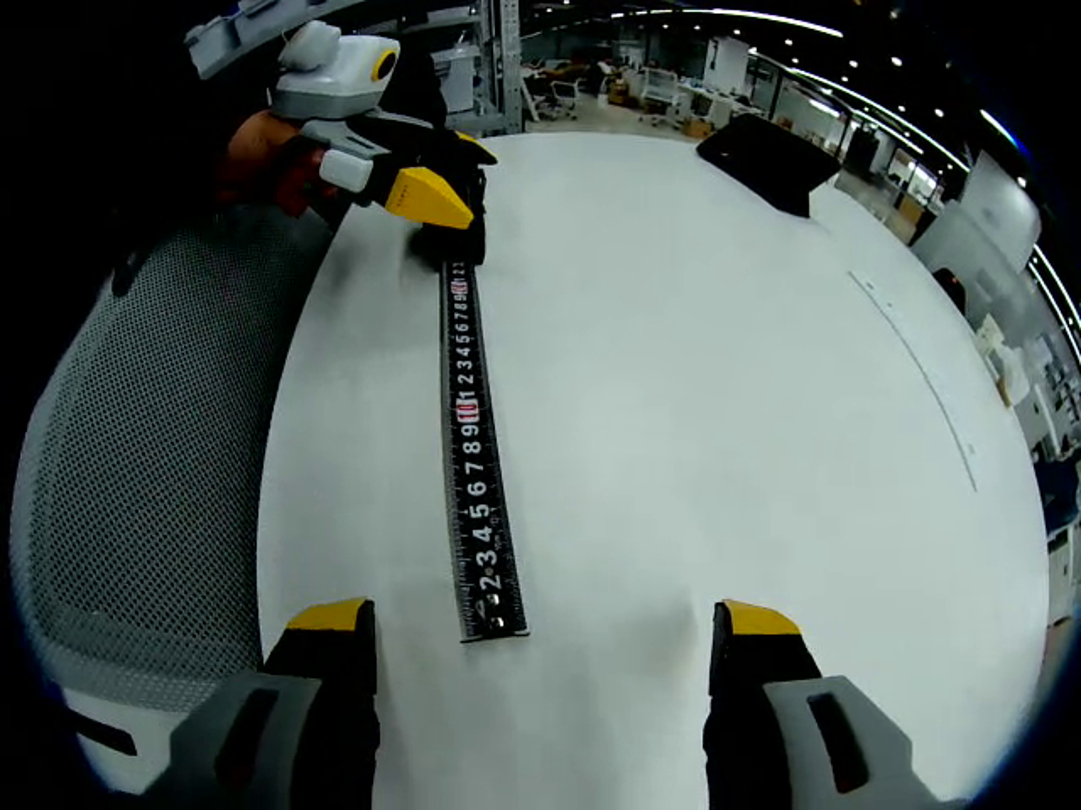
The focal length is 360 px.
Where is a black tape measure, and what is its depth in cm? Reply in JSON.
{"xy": [485, 574], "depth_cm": 13.2}
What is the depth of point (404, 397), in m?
0.184
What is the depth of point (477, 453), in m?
0.162
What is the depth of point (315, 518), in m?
0.150
